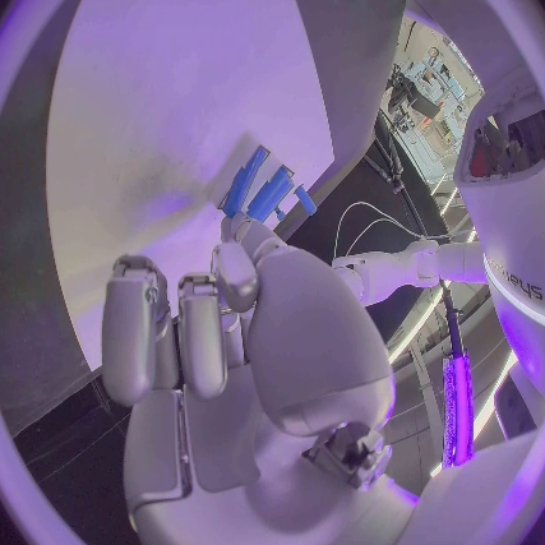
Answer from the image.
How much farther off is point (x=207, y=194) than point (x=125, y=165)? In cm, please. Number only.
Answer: 6.6
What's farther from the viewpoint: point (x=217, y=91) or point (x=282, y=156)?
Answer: point (x=282, y=156)
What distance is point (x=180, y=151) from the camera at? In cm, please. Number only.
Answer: 7.6
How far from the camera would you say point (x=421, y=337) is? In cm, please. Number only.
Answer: 221.0
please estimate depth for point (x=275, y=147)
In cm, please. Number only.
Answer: 13.8
